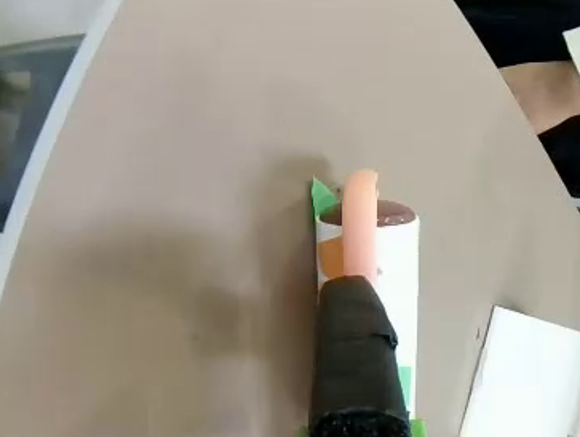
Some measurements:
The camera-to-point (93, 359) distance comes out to 18.1 cm.
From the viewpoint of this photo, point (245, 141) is 22.2 cm away.
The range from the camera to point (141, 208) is 19.1 cm.
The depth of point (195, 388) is 21.3 cm.
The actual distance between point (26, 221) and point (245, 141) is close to 9.0 cm.
